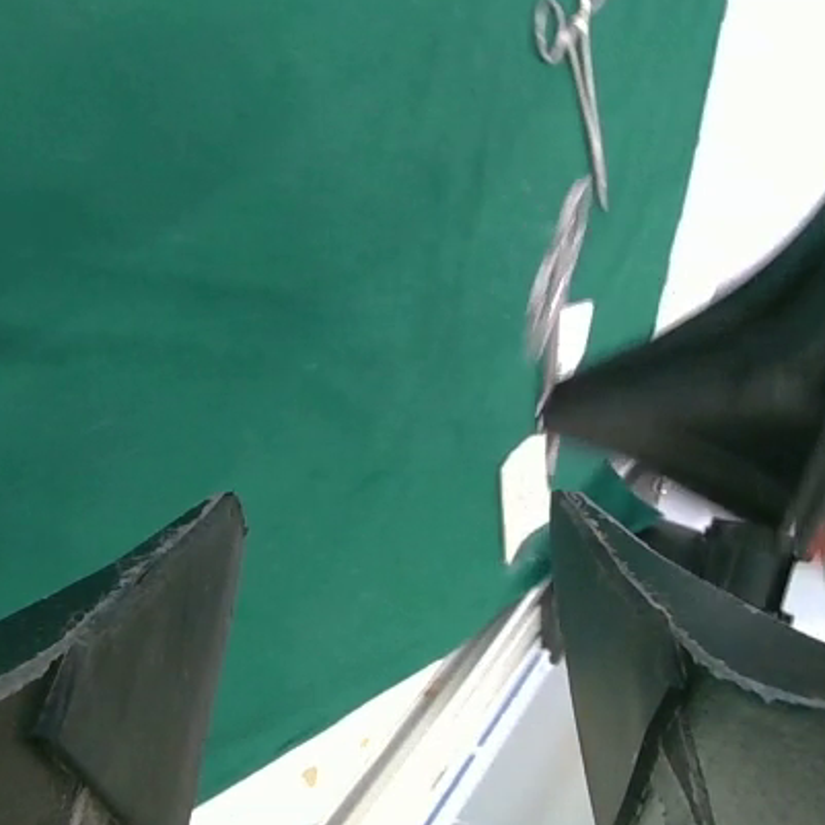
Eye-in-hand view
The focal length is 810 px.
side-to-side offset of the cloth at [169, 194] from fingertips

6.2 centimetres left

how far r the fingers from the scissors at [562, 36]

roughly 29.3 centimetres

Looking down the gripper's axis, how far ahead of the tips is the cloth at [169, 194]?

roughly 9.3 centimetres

